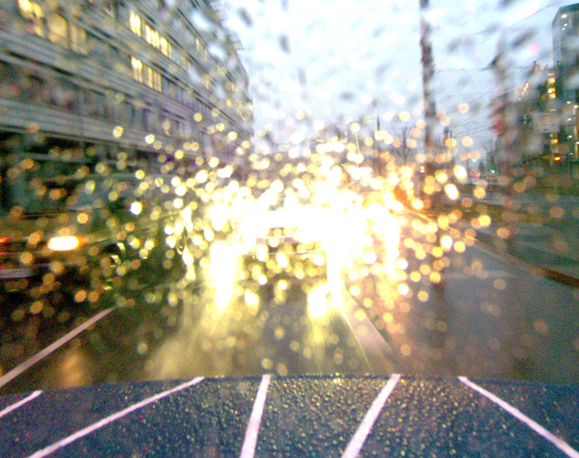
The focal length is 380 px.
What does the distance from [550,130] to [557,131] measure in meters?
0.65

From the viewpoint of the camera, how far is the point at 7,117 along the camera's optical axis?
14.9 metres

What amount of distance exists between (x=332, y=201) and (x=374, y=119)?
24.6 metres

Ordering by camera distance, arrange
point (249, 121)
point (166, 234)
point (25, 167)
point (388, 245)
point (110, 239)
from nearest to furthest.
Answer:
point (110, 239) → point (166, 234) → point (388, 245) → point (25, 167) → point (249, 121)

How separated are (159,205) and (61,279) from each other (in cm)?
288

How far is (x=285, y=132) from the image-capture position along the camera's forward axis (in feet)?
22.4

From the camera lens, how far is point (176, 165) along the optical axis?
1324 inches

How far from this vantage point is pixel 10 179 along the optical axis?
16.0 metres

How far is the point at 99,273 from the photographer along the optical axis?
549 cm

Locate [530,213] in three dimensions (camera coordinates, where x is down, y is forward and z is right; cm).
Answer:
(-73, 1656, 987)

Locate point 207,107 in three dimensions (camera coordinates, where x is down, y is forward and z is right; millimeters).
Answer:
(-13271, 40162, -9225)

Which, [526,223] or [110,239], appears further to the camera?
[526,223]

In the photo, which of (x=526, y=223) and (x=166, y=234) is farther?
(x=526, y=223)

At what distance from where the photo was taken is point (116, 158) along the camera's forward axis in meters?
24.3

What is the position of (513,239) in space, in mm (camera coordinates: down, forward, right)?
(195, 8874, 4884)

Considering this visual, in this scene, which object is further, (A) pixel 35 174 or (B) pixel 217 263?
(A) pixel 35 174

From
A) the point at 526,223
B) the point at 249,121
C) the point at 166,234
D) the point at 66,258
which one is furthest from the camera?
the point at 249,121

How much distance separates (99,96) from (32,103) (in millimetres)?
5400

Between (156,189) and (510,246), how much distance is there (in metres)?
7.77

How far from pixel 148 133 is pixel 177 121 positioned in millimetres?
5659

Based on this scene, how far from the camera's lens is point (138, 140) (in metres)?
24.5

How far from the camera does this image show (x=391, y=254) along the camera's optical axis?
844cm

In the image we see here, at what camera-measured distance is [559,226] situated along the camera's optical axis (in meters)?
12.2
